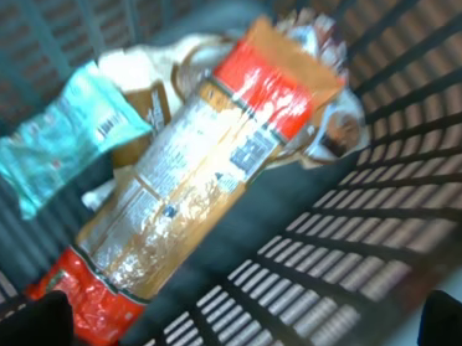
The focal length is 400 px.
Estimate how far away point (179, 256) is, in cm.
33.6
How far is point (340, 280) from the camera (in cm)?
24.4
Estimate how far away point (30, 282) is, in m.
0.34
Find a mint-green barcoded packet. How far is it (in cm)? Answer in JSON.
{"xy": [90, 122], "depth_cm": 35.2}
